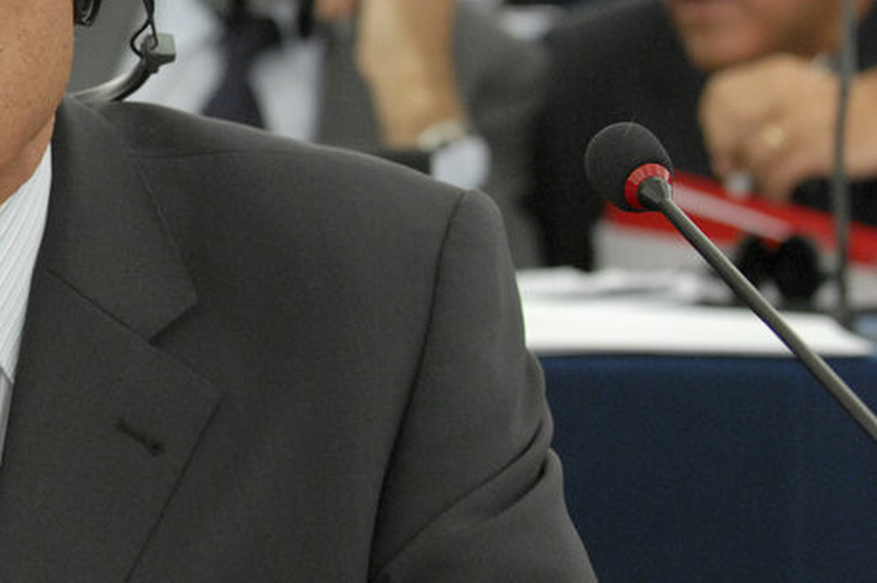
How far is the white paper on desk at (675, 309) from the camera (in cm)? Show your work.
Opposite edges: (525, 338), (870, 340)
Actual span ≈ 33.1 cm
Apparent span = sqrt((870 - 525)^2 + (340 - 338)^2) = 345 px
Focal length ≈ 4000 px
Depth = focal length * actual span / apparent span = 4000 * 33.1 / 345 = 383.8 cm
